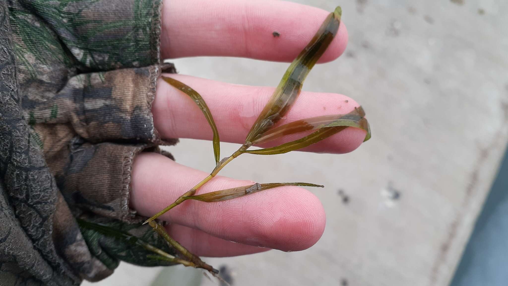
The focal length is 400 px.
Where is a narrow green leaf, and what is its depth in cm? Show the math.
Pixel: (243, 191)
Endpoints: (185, 199), (323, 186)
Apparent size = √((323 - 185)² + (199 - 186)²) = 139 px
Actual size ≈ 3.4 cm
Depth = focal length · actual size / apparent size = 400 · 3.4 / 139 = 9.8 cm
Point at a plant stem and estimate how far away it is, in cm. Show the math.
Pixel: (202, 182)
Endpoints: (142, 223), (249, 145)
Apparent size = √((249 - 142)² + (223 - 145)²) = 132 px
Actual size ≈ 3.4 cm
Depth = focal length · actual size / apparent size = 400 · 3.4 / 132 = 10.3 cm
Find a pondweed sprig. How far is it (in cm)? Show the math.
Pixel: (268, 128)
Endpoints: (164, 257), (341, 11)
Apparent size = √((341 - 164)² + (257 - 11)²) = 303 px
Actual size ≈ 8.2 cm
Depth = focal length · actual size / apparent size = 400 · 8.2 / 303 = 10.8 cm
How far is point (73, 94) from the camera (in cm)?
11.3
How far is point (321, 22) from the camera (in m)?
0.114
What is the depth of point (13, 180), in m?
0.091
